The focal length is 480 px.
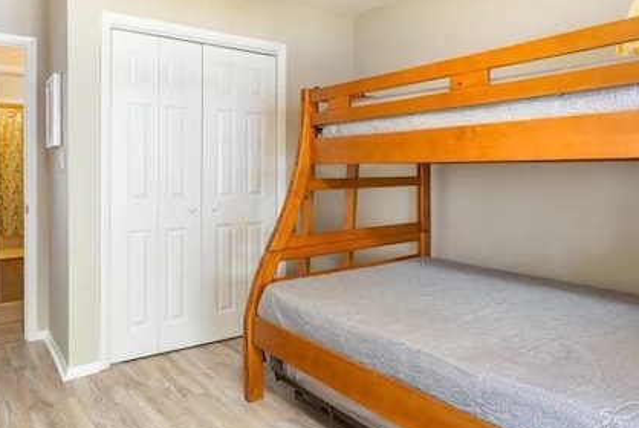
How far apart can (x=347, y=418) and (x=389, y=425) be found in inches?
10.1

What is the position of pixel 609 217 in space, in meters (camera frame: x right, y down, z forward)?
(1.39, 0.01, 2.47)

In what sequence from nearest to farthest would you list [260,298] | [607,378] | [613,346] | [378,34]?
[607,378] < [613,346] < [260,298] < [378,34]

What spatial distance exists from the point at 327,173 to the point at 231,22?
1315 mm

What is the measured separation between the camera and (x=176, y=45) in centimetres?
284

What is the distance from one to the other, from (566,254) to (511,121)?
1.30 metres

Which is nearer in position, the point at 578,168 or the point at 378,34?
the point at 578,168

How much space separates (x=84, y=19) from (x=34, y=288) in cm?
179

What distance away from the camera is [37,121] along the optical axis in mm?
2967

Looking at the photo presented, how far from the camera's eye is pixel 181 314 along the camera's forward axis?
3029mm

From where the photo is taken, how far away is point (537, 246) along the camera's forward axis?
2.77 m

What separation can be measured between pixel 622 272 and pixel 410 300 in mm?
1137

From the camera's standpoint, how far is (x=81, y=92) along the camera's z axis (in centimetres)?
248

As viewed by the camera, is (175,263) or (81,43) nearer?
(81,43)

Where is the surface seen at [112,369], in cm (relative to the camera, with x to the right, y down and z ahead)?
(-120, 89, 270)

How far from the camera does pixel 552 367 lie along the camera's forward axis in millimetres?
1411

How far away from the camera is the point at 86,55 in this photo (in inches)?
97.2

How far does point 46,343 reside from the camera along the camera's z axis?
3.04 metres

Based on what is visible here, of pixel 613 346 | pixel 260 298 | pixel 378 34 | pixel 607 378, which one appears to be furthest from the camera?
pixel 378 34

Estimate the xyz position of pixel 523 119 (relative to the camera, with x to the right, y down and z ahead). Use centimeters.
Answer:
(66, -31, 160)

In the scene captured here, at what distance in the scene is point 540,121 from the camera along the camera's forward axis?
1553mm

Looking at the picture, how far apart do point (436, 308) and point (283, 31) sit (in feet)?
7.52

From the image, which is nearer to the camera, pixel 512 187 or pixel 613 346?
pixel 613 346
